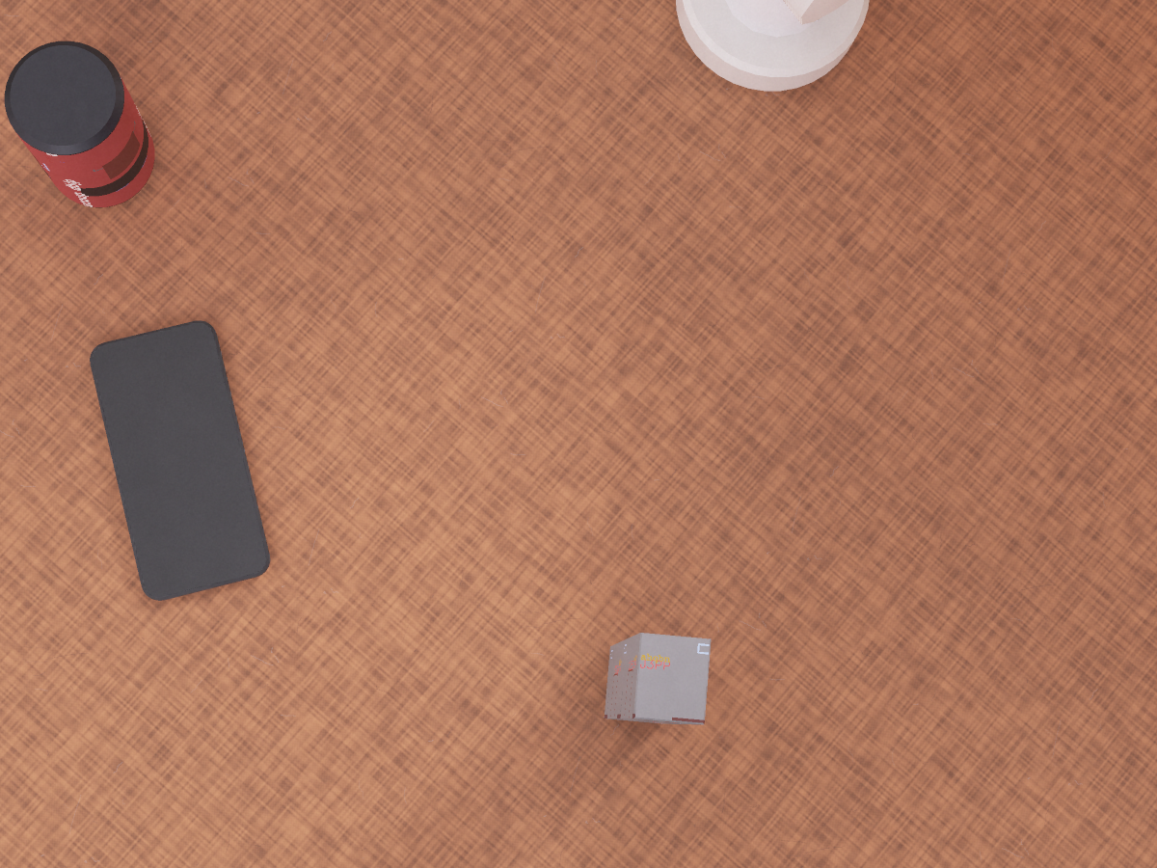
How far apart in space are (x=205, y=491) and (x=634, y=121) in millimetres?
353

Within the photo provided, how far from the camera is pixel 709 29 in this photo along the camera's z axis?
1208 millimetres

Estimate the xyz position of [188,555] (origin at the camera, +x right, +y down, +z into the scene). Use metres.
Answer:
(-0.233, 0.072, 1.168)

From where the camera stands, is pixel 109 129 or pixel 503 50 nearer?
pixel 109 129

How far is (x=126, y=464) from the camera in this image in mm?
1174

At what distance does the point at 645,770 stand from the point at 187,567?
300mm

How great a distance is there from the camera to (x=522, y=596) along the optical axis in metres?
1.186

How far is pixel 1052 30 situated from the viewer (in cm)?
126.0

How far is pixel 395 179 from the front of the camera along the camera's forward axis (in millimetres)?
1218

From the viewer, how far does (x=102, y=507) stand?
1.177m

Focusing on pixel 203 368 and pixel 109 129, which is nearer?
pixel 109 129

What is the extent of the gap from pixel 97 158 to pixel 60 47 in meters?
0.064

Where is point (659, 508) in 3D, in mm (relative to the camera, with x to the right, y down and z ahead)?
(50, 46, 1199)

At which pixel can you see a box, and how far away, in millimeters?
(659, 679), 989 millimeters

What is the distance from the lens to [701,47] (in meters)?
1.221

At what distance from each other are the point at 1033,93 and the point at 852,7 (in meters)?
0.134

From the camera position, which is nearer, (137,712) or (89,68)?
(89,68)

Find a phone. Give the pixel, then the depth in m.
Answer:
(179, 460), 1.176 m

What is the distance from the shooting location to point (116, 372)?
1.181 meters
